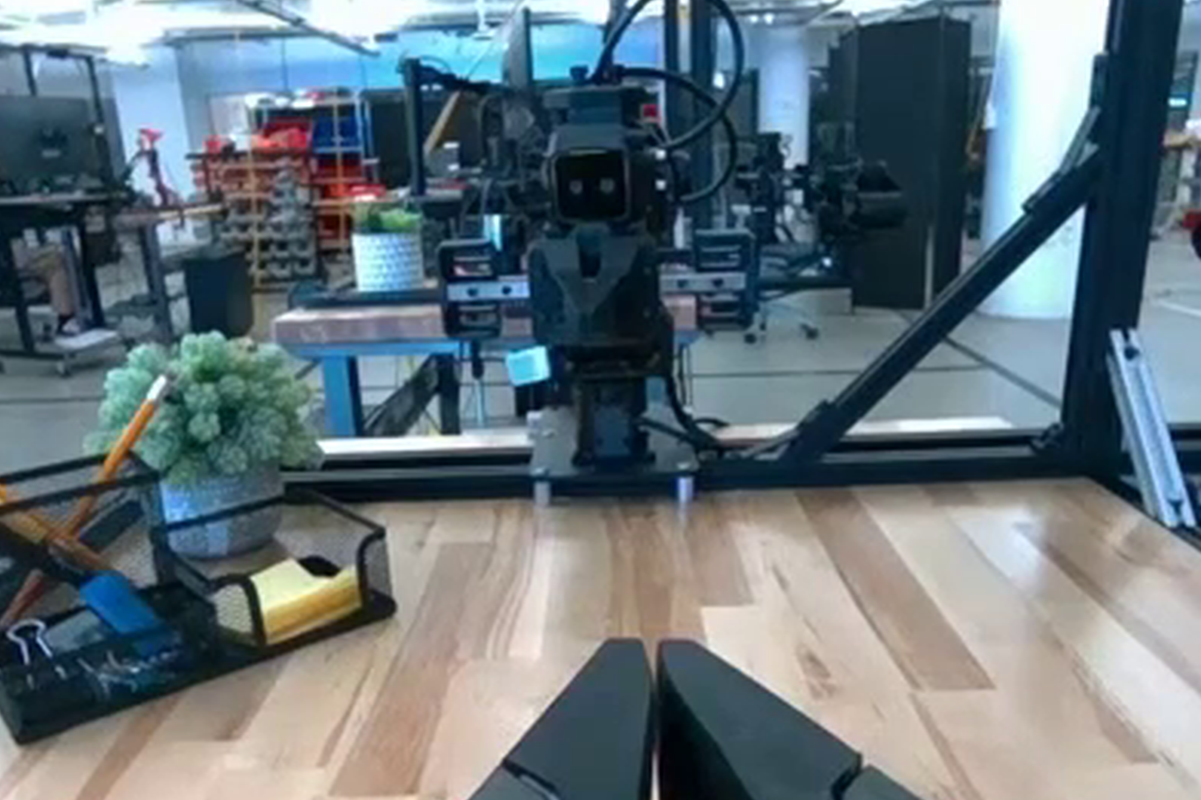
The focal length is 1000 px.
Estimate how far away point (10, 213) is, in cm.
432.5
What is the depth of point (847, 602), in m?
0.579
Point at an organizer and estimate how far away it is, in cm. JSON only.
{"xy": [75, 672], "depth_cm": 48.8}
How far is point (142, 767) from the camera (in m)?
0.449
